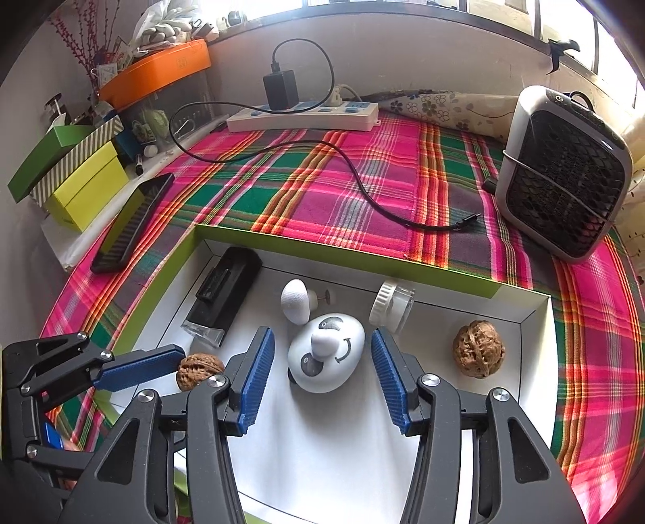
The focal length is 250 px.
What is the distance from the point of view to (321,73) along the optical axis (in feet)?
1.162

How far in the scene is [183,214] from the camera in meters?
0.234

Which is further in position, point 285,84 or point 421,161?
point 285,84

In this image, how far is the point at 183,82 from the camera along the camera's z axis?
341 millimetres

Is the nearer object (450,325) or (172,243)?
(450,325)

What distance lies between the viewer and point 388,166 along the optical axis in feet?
0.784

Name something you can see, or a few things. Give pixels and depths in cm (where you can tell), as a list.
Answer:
- black phone [131,224]: 22.6 cm
- white panda-face egg [326,353]: 11.1 cm
- small white jar [393,304]: 11.9 cm
- power strip [302,115]: 31.4 cm
- white ball [296,300]: 13.0 cm
- loose cable [363,189]

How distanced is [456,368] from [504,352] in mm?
29

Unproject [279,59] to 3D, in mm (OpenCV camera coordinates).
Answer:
(-81, -410, 348)

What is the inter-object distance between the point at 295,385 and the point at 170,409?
7.3 cm

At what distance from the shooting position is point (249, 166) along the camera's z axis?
0.896 ft

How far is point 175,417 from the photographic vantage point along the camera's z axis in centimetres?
6.1

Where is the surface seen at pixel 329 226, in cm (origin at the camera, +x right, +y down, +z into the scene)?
(0.7, -3.5, 19.2)

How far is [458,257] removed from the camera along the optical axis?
0.527 feet

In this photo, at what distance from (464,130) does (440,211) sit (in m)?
0.230

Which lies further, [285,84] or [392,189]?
[285,84]

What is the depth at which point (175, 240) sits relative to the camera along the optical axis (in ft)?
0.693

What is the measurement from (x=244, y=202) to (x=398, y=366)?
0.202 meters
